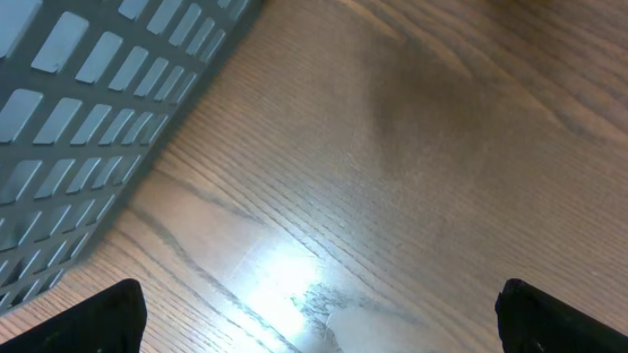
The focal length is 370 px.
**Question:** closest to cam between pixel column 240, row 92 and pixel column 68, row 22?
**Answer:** pixel column 68, row 22

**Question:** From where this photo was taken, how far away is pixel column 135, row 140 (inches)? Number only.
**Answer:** 9.9

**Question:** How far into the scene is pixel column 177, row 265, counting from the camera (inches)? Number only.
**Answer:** 12.5

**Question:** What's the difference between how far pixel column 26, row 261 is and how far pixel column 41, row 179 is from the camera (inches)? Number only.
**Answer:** 1.5

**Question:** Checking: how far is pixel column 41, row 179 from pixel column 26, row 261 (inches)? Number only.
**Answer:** 2.8

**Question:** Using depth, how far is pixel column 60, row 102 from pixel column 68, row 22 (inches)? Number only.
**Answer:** 1.5

